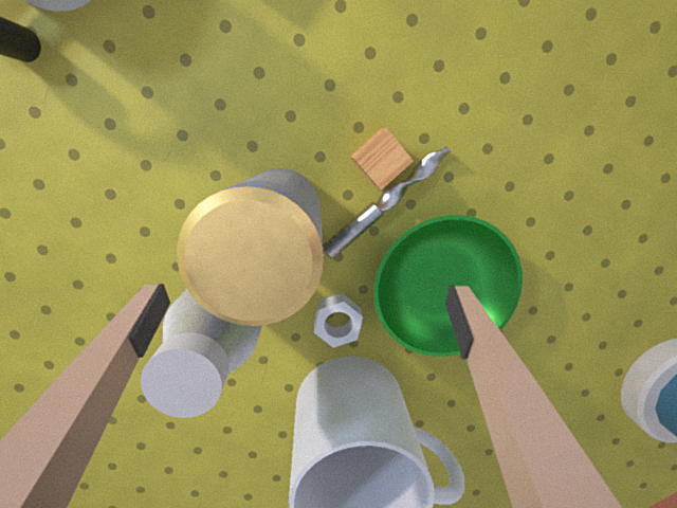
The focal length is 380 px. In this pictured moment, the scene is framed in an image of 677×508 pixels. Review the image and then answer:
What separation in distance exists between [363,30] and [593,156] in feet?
0.598

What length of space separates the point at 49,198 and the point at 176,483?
249 millimetres

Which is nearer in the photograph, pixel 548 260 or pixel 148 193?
pixel 148 193

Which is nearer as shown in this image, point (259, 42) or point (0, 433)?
point (259, 42)

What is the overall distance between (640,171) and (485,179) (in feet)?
0.375

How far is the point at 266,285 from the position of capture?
136 millimetres

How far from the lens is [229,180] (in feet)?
0.838

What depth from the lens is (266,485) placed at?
0.327m

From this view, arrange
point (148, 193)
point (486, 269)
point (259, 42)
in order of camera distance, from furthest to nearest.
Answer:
point (486, 269) → point (148, 193) → point (259, 42)

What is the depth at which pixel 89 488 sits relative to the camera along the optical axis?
31.7 cm

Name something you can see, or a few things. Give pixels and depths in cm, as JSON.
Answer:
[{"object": "nut", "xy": [342, 331], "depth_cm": 28.2}, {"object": "can", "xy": [254, 249], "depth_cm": 13.2}, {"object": "cap", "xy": [18, 41], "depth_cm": 21.1}, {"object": "bowl", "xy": [430, 275], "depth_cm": 27.8}, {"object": "block", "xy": [381, 158], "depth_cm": 23.1}, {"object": "mug", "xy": [355, 418], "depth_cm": 22.9}]

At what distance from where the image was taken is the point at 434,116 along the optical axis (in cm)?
25.2

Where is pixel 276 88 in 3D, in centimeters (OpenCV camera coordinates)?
(-4.0, -10.7, 24.2)

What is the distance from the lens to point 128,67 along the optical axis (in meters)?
0.233

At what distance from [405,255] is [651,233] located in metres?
0.189

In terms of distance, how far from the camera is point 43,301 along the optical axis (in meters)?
0.271

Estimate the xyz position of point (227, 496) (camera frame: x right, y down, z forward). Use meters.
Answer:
(-0.097, 0.212, 0.328)

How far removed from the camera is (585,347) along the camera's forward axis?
12.12 inches
